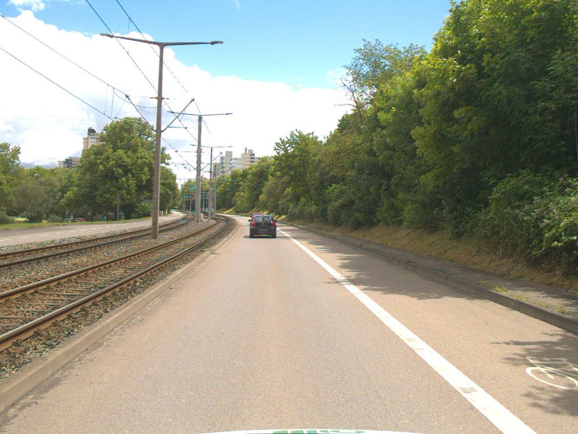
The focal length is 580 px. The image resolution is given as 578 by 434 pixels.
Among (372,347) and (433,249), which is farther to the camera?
(433,249)

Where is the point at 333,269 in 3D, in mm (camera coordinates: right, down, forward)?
(1267, 1434, 16697)

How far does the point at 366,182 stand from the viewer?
108ft

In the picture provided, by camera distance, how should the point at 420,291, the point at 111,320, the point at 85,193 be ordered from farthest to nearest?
the point at 85,193
the point at 420,291
the point at 111,320

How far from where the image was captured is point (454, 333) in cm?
774

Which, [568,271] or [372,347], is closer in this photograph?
[372,347]

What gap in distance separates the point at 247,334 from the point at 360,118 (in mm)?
37344

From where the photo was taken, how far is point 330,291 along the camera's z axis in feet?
38.9

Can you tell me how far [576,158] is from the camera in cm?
1796

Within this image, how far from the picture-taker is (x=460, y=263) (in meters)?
17.4

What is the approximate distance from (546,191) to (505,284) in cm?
320

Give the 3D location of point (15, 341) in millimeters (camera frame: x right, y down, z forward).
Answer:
(-3326, 1444, 7107)

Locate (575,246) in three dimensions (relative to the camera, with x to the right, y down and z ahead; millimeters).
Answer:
(6223, 611, 12691)

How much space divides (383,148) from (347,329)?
24327mm

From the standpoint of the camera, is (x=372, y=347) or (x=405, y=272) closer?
(x=372, y=347)

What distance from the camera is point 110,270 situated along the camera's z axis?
1631cm

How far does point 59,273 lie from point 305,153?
56.6m

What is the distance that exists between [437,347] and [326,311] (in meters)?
2.83

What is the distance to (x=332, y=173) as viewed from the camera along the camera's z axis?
153 feet

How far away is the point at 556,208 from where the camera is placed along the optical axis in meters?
12.8

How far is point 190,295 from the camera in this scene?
35.9 feet

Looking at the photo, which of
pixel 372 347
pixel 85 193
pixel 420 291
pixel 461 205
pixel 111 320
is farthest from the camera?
pixel 85 193

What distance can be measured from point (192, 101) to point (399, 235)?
12787 millimetres
